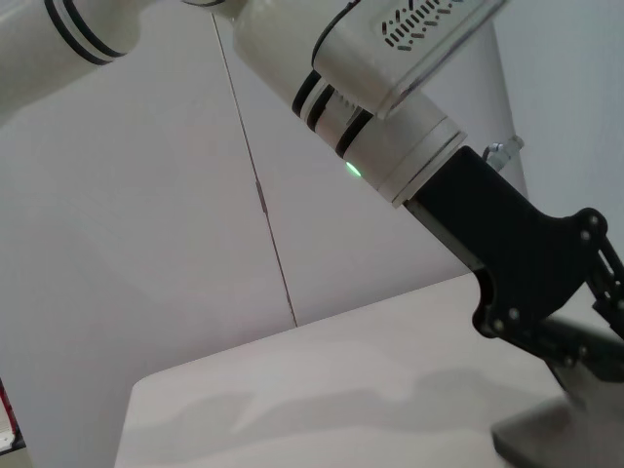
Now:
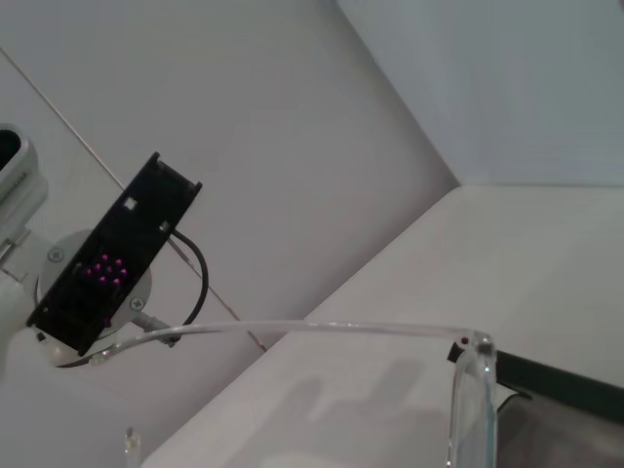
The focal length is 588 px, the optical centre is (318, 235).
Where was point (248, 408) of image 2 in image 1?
[269, 362]
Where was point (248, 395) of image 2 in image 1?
[271, 353]
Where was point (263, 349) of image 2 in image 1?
[295, 324]
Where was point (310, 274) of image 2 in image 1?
[367, 272]
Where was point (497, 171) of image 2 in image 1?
hidden
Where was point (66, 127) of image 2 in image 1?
[219, 44]
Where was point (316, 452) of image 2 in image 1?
[337, 411]
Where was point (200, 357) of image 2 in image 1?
[237, 303]
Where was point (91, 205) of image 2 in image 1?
[208, 121]
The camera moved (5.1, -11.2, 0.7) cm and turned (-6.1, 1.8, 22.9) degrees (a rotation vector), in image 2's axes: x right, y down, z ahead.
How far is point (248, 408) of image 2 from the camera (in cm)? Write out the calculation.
In image 1: (269, 362)
Lens distortion: small
Corrected for the turn = (269, 362) rotated by (6.1, -1.8, -22.9) degrees = (292, 312)
Disparity in y = 312 - 408 = -96 px
Pixels from centre = 312 - 235 = 77 px
Depth = (focal length · move down - pixels from centre · move ahead) / disparity = (588 · (-11.2) - 77 · 0.7) / (-96) = (-6585.6 - 53.9) / (-96) = -6639.5 / (-96) = 69.2 cm
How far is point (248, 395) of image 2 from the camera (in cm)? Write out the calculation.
In image 1: (271, 353)
Lens distortion: small
Corrected for the turn = (271, 353) rotated by (6.1, -1.8, -22.9) degrees = (290, 303)
Disparity in y = 303 - 395 = -92 px
Pixels from centre = 303 - 235 = 68 px
Depth = (focal length · move down - pixels from centre · move ahead) / disparity = (588 · (-11.2) - 68 · 0.7) / (-92) = (-6585.6 - 47.6) / (-92) = -6633.2 / (-92) = 72.1 cm
